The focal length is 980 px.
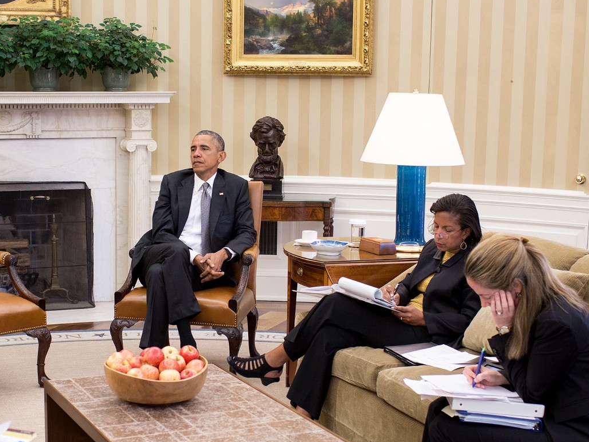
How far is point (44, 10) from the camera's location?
715 centimetres

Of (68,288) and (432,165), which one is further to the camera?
(68,288)

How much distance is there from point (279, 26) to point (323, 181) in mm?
1230

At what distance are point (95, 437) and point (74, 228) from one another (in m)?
4.16

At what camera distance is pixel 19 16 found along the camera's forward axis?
7.06 meters

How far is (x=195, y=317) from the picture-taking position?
17.7ft

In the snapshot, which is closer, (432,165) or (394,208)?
(432,165)

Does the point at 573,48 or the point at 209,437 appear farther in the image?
the point at 573,48

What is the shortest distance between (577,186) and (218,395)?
4.20 metres

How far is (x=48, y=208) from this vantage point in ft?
24.0

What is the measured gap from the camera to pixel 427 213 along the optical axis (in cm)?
751

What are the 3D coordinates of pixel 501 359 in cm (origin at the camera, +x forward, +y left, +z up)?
(360, -75, -50)

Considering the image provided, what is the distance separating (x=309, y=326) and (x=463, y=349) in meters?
0.78

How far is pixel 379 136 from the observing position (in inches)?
222

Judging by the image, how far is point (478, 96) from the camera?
7479 millimetres

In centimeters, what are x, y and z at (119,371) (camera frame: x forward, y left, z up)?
(360, 66, -57)

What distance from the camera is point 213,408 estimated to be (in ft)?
12.0

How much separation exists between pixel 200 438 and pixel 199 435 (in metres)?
0.03

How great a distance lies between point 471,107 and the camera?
24.6 feet

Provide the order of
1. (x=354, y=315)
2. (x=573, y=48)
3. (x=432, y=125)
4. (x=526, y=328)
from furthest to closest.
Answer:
(x=573, y=48), (x=432, y=125), (x=354, y=315), (x=526, y=328)

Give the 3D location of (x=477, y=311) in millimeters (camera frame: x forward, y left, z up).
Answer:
(4563, -838, -419)

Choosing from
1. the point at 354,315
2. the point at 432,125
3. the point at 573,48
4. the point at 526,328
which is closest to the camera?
the point at 526,328

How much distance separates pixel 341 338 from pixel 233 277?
127 cm
